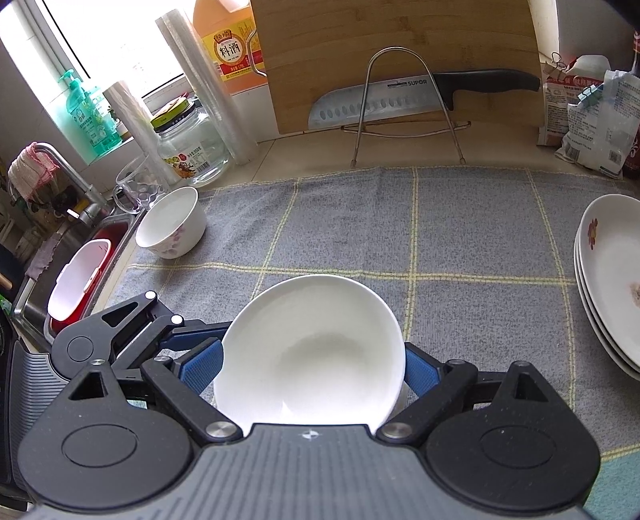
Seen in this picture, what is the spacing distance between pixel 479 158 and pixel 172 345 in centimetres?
37.7

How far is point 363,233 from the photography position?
29.6cm

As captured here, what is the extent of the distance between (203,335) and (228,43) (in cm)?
43.5

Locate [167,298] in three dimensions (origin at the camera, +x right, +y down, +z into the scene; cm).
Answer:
(-17.6, 3.0, 33.8)

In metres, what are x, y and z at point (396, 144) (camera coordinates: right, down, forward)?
(0.118, -0.178, 0.368)

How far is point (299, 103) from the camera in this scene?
0.337m

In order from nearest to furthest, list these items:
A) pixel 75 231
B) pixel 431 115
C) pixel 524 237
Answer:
pixel 524 237 → pixel 431 115 → pixel 75 231

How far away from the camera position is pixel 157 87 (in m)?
0.552

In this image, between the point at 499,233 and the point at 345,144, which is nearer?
the point at 499,233

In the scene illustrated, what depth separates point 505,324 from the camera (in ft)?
0.647

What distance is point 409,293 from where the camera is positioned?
0.244 metres

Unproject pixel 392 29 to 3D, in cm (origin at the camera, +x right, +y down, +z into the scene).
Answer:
(9.4, -27.9, 24.4)

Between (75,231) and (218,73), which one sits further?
(75,231)

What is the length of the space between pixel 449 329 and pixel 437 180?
0.595 feet

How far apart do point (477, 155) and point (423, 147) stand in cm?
7.4

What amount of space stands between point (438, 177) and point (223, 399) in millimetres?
312

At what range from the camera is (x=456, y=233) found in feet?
0.854

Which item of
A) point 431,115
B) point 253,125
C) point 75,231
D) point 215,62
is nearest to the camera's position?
point 431,115

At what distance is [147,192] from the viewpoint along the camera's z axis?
1.479 feet

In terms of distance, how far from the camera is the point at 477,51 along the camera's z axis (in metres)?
0.223

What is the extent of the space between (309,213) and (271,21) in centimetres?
26.6

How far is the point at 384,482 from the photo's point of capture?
0.040 meters
